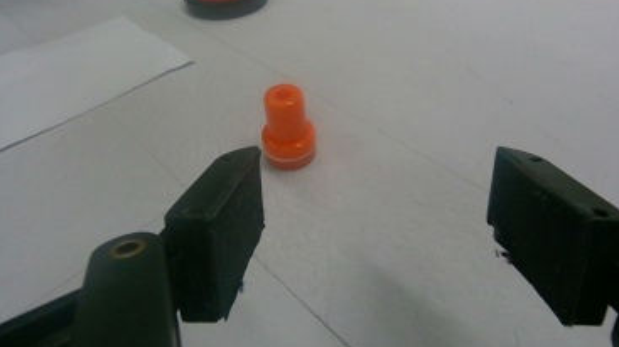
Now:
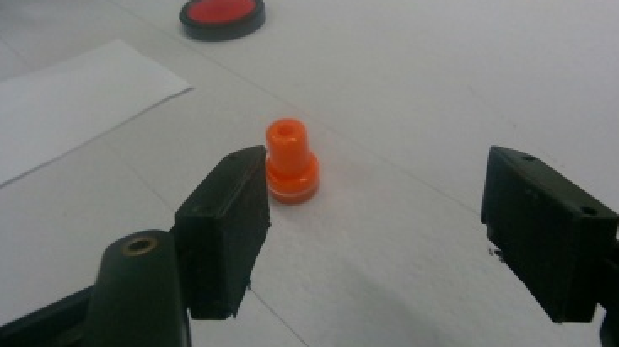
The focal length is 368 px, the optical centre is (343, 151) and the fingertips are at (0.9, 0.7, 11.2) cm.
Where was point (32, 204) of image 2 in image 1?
[34, 166]
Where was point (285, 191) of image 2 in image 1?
[281, 155]
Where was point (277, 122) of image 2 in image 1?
[275, 87]
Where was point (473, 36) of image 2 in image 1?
[475, 19]
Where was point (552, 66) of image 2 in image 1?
[555, 50]
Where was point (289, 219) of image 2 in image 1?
[285, 184]
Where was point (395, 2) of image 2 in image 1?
out of view
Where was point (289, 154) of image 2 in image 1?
[286, 118]
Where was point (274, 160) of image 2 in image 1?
[270, 125]
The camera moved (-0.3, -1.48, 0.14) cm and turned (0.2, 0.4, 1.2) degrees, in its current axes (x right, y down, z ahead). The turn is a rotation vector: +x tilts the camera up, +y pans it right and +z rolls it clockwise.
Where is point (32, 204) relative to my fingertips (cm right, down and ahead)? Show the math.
Match in image 1: (34, 166)
Lens distortion: small
Corrected for the turn = (34, 166) rotated by (-0.2, -0.4, -1.2) degrees = (30, 174)
Disparity in y = 174 - 204 = -30 px
Pixels from centre = 174 - 151 = 23 px
Depth = (focal length · move down - pixels from centre · move ahead) / disparity = (368 · (-1.48) - 23 · 0.14) / (-30) = (-544.64 - 3.22) / (-30) = -547.86 / (-30) = 18.3 cm
Right of the camera = (x - centre x) · depth / focal length = (32 - 343) · 18.3 / 368 = -15.5 cm
Down from the camera = (y - centre y) · depth / focal length = (204 - 151) · 18.3 / 368 = 2.6 cm
Offset = (right, down, depth) - fingertips = (-15.5, 2.6, 18.3) - (0.9, 0.7, 11.2) = (-16.4, 1.9, 7.1) cm
Between the fingers? no
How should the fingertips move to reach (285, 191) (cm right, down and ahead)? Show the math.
Match in image 1: (281, 155)
Lens distortion: small
Corrected for the turn = (281, 155) rotated by (-0.2, -0.4, -1.2) degrees = (278, 158)
Disparity in y = 158 - 191 = -33 px
Pixels from centre = 158 - 151 = 7 px
Depth = (focal length · move down - pixels from centre · move ahead) / disparity = (368 · (-1.48) - 7 · 0.14) / (-33) = (-544.64 - 0.98) / (-33) = -545.62 / (-33) = 16.5 cm
Right of the camera = (x - centre x) · depth / focal length = (285 - 343) · 16.5 / 368 = -2.6 cm
Down from the camera = (y - centre y) · depth / focal length = (191 - 151) · 16.5 / 368 = 1.8 cm
Offset = (right, down, depth) - fingertips = (-2.6, 1.8, 16.5) - (0.9, 0.7, 11.2) = (-3.5, 1.1, 5.3) cm
Between the fingers? no
